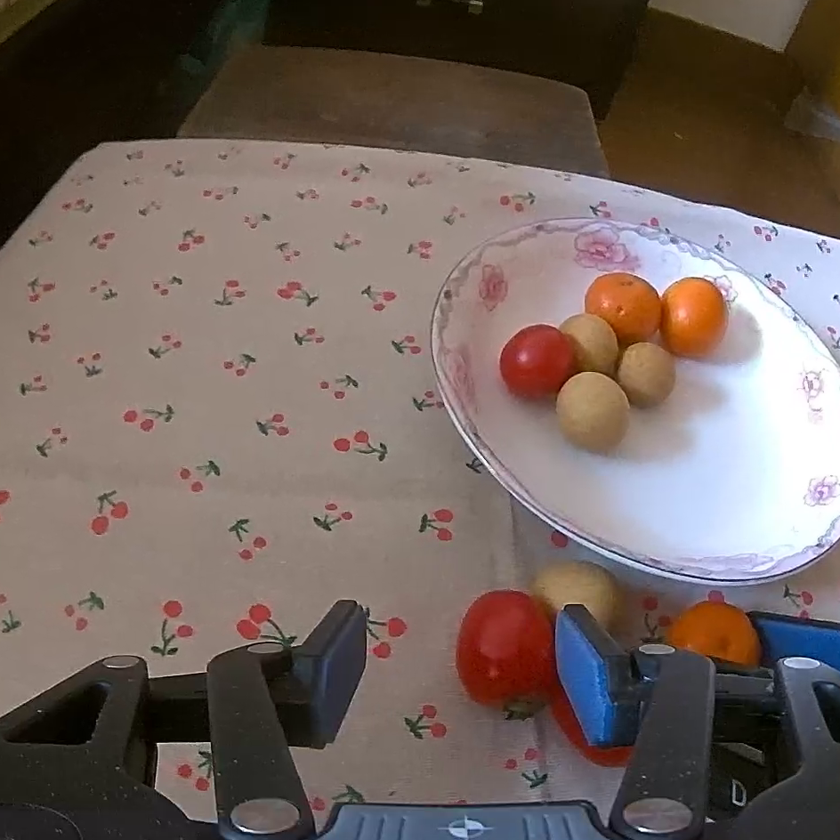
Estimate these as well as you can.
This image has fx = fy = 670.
**What gripper opening do I need for the red cherry tomato at 538,359?
a: 1.6 centimeters b: 2.8 centimeters**
b

**How far from the camera would you say the plate is?
a: 25.4 centimeters b: 71.5 centimeters c: 42.6 centimeters**
a

